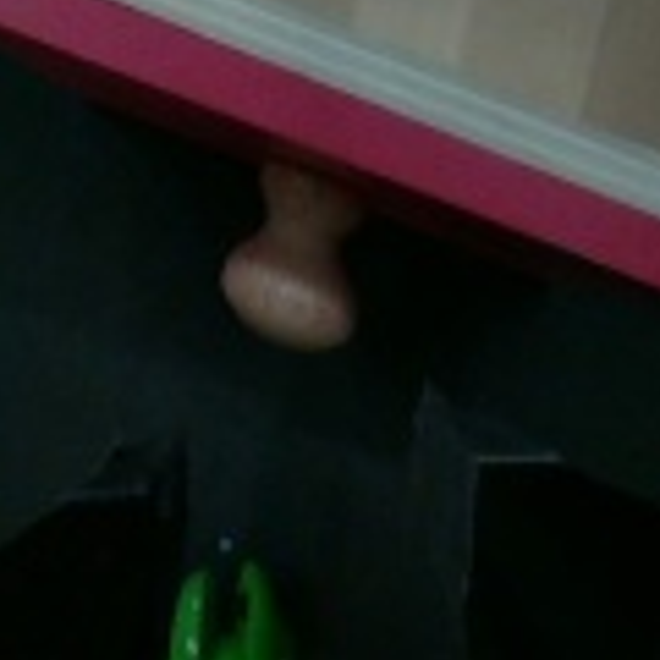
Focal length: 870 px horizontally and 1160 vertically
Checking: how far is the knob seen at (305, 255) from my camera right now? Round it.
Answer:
17 cm.
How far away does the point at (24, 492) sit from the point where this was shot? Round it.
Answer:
21 cm.
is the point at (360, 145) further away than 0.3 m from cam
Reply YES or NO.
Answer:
NO.
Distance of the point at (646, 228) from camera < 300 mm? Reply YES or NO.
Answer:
YES.
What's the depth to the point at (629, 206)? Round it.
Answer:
13 cm.
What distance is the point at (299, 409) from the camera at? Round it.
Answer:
22 cm.
